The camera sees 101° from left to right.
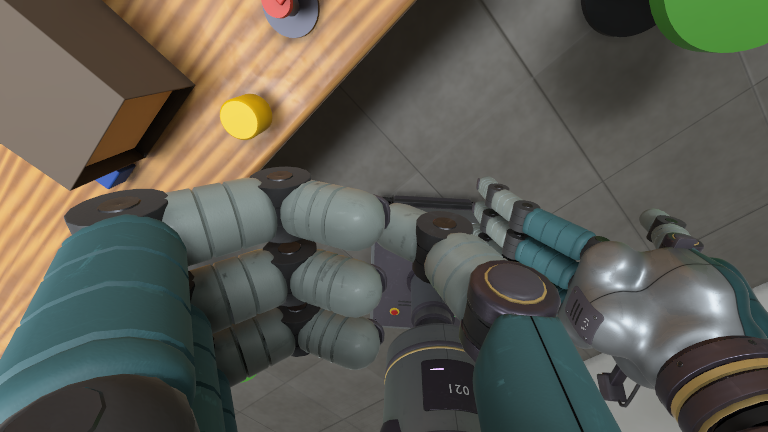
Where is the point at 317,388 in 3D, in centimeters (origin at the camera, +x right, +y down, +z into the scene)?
(-49.4, 128.2, 234.6)

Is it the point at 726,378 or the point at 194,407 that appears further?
the point at 726,378

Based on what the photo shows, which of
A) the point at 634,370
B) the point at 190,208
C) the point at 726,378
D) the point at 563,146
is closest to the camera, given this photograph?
the point at 190,208

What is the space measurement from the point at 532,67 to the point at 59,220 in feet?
5.232

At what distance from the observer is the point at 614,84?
126.4 centimetres

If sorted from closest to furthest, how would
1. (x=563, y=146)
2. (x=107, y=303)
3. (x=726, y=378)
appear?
(x=107, y=303) < (x=726, y=378) < (x=563, y=146)

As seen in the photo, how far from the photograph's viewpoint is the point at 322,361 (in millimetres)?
2194

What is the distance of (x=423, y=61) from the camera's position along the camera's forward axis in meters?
1.264

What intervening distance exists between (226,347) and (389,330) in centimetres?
198.3

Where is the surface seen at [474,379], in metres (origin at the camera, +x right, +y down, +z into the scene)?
(0.032, 0.057, 0.110)

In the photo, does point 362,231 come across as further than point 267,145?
No

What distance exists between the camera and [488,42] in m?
1.220

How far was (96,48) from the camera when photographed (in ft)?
1.569

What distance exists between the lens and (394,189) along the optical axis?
5.048ft

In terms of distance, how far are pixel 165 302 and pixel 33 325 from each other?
21 mm

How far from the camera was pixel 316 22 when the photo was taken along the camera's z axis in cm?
55.1

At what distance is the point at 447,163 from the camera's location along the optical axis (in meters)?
1.461

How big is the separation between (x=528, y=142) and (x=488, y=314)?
1.453 m

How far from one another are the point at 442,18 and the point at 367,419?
2723 mm

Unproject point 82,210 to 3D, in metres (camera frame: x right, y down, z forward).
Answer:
(-0.096, -0.002, 0.101)

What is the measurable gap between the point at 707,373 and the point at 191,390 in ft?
0.955

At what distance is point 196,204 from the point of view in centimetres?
11.2

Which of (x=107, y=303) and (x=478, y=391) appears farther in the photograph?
(x=478, y=391)
